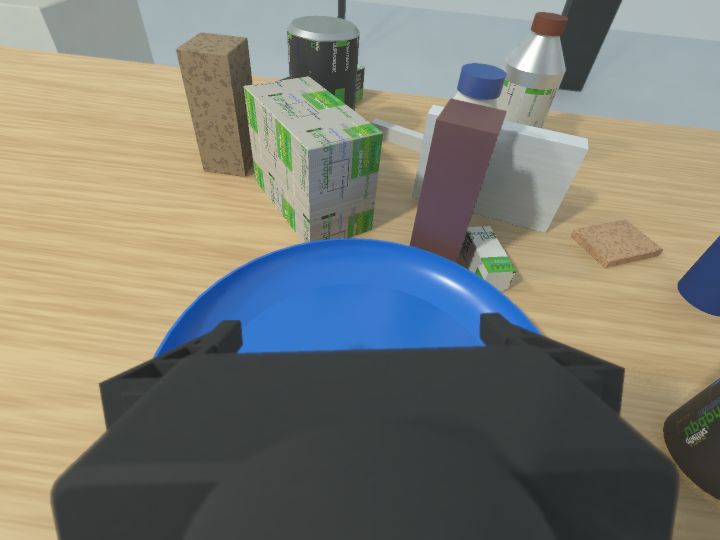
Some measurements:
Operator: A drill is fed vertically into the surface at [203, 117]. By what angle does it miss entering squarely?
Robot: ~90 deg.
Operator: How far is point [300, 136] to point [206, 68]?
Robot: ~12.4 centimeters.
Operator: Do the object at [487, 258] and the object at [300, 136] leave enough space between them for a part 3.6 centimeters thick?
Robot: Yes.
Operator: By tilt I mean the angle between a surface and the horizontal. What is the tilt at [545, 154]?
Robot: ~90 deg.
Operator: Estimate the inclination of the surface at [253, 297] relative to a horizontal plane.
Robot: ~31 deg.
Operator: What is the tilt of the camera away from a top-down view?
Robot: ~45 deg.
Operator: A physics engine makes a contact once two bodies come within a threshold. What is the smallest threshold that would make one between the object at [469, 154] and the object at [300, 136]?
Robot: ~4.1 centimeters.
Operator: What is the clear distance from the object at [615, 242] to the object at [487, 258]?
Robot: ~8.9 centimeters.
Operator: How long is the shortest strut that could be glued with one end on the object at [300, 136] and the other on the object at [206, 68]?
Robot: ~1.3 centimeters.
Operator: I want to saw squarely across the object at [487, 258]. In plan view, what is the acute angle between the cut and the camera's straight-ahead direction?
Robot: ~82 deg.
